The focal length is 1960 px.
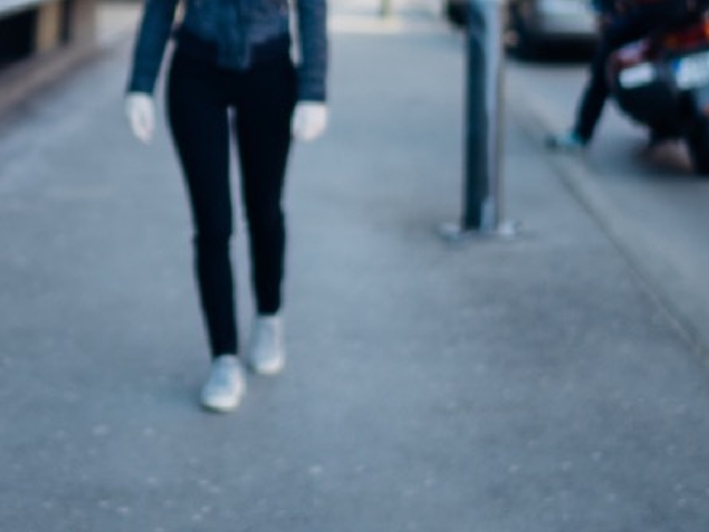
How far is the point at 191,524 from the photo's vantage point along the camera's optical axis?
520 centimetres

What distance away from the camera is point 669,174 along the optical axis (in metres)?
12.5

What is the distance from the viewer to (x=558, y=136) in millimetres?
13751

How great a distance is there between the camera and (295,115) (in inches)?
253

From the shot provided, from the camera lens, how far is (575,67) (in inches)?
811

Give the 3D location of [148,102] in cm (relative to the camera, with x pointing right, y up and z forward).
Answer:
(-68, 55, 651)

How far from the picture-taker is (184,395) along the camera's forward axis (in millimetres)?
6543

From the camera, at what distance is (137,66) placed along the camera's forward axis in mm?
6546

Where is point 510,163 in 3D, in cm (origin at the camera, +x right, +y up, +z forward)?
(100, 67, 1279)

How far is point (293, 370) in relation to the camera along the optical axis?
6981 millimetres

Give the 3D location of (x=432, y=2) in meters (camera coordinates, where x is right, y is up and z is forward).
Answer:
(1.29, 4.37, 32.61)

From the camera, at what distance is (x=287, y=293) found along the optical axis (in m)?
8.30
